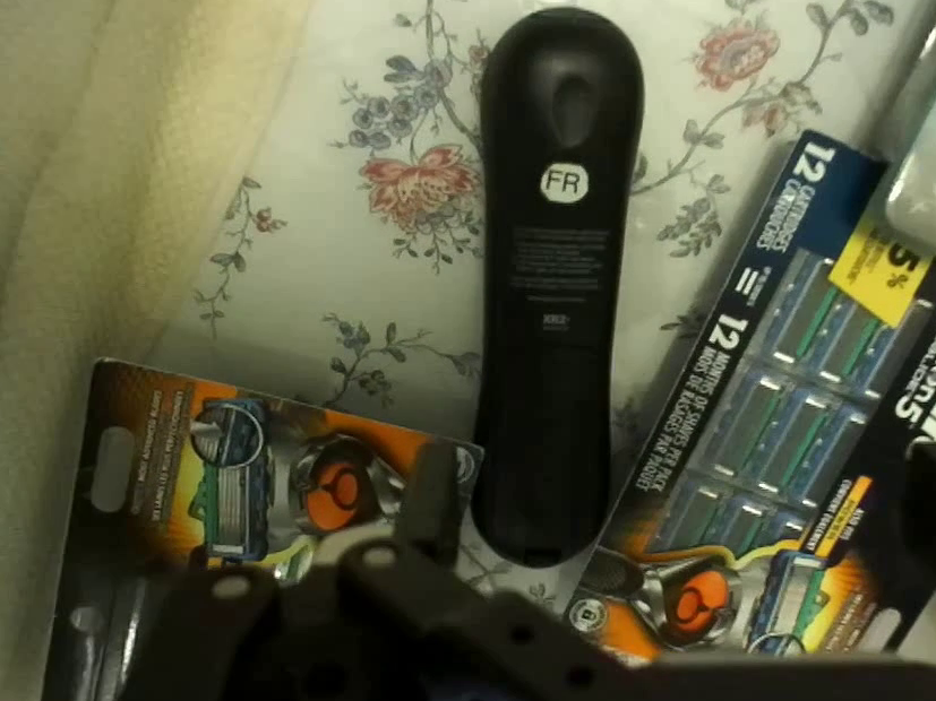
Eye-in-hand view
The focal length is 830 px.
The remote near 557,285 measures 44 millimeters across.
The longest measurement of the remote near 557,285 is around 192 millimeters.
